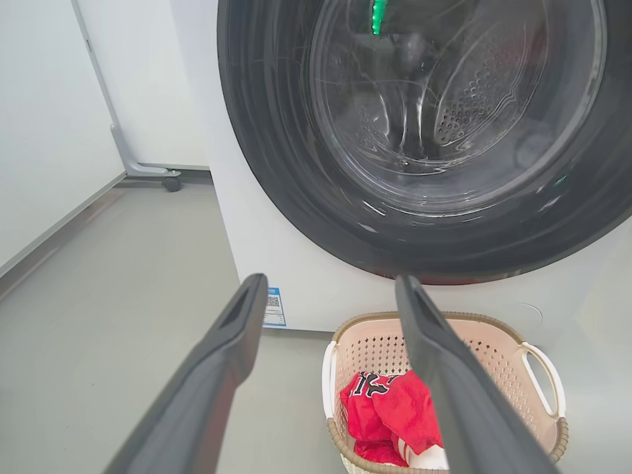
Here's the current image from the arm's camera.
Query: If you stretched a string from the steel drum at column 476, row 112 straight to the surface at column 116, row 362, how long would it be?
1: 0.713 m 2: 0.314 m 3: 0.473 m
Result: 1
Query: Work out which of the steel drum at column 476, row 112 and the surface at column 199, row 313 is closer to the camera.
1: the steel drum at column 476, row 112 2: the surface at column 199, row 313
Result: 1
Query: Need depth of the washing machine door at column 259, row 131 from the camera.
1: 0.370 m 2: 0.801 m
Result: 1
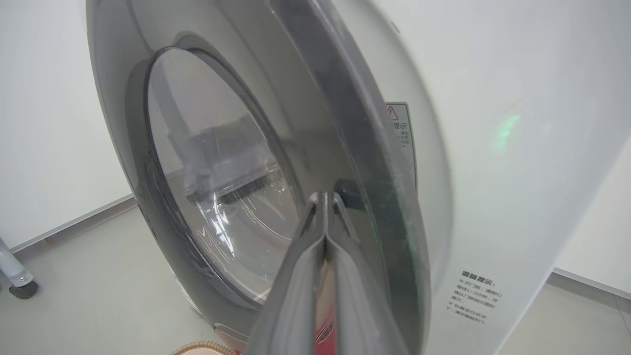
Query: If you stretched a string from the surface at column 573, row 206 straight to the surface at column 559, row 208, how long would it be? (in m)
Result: 0.006 m
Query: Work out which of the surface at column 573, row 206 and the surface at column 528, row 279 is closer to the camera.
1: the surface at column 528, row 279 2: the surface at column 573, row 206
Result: 2
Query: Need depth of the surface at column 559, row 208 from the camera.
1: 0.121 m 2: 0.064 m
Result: 1
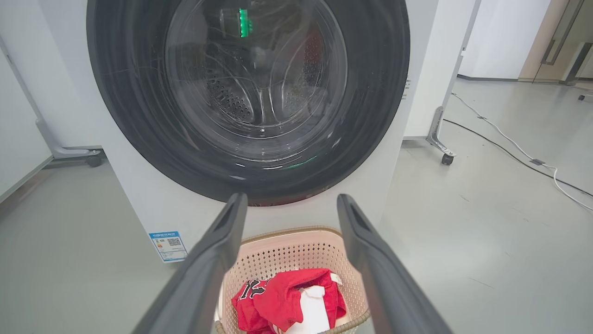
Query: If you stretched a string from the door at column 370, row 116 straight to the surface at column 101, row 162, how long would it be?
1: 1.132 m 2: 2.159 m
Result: 1
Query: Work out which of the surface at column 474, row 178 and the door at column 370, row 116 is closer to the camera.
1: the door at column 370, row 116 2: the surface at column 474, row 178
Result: 1
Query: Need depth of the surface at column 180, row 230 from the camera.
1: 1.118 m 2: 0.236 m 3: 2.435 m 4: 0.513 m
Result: 4
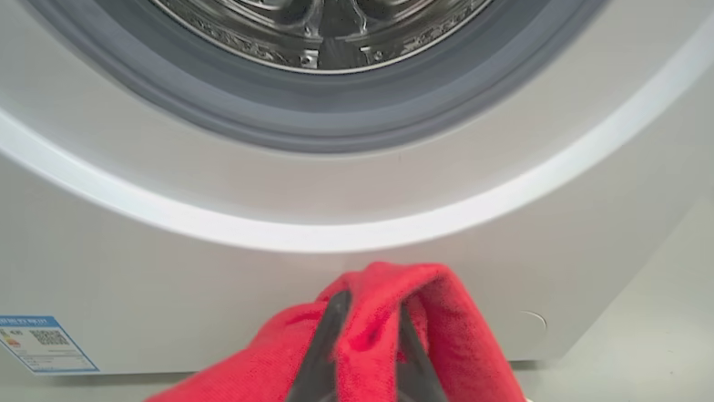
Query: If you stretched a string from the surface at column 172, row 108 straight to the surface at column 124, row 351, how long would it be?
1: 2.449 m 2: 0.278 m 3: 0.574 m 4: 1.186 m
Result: 2
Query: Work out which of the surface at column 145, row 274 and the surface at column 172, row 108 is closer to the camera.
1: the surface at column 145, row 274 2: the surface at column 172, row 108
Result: 2
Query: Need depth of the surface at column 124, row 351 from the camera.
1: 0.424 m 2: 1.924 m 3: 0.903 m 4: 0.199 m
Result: 1
